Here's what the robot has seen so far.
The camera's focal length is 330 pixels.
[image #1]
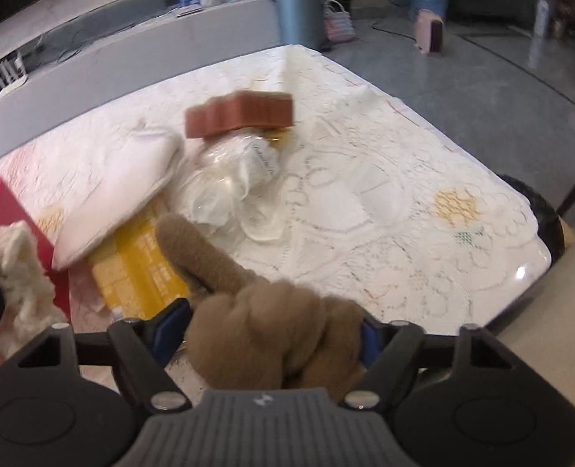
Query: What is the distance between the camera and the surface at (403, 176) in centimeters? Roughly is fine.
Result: The camera's distance to the surface at (403, 176) comes out to 31 centimeters.
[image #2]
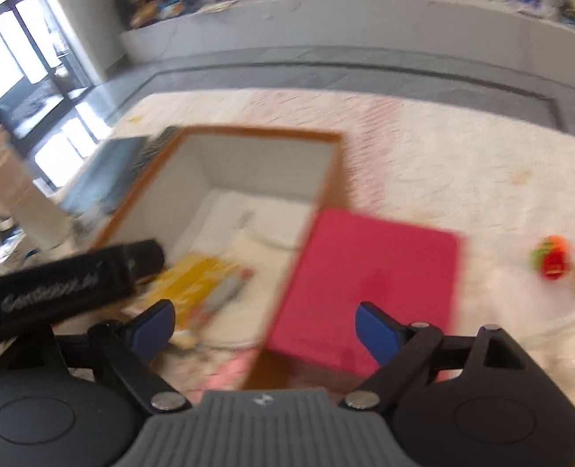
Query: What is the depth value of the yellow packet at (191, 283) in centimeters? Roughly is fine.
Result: The yellow packet at (191, 283) is at a depth of 30 centimeters.
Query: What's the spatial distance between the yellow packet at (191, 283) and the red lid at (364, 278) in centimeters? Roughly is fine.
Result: The distance from the yellow packet at (191, 283) to the red lid at (364, 278) is 17 centimeters.
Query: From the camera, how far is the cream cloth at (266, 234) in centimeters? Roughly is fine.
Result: The distance from the camera to the cream cloth at (266, 234) is 39 centimeters.
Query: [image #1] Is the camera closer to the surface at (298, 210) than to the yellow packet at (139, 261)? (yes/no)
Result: No.
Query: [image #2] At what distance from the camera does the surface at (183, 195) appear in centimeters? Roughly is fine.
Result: The image puts the surface at (183, 195) at a depth of 40 centimeters.
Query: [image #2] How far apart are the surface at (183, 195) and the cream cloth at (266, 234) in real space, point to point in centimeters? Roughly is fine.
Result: A straight line from the surface at (183, 195) to the cream cloth at (266, 234) would be 12 centimeters long.
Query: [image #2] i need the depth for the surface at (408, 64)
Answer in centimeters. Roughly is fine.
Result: The surface at (408, 64) has a depth from the camera of 126 centimeters.
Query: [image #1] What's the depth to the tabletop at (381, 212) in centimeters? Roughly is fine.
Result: Looking through the camera, the tabletop at (381, 212) is about 28 centimeters away.
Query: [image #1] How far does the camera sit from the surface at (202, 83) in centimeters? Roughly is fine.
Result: In camera coordinates, the surface at (202, 83) has a depth of 46 centimeters.
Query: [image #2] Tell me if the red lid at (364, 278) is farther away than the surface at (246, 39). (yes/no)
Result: No.
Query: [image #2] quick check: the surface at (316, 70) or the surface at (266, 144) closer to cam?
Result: Of the two, the surface at (316, 70) and the surface at (266, 144), the one nearest the camera is the surface at (266, 144).
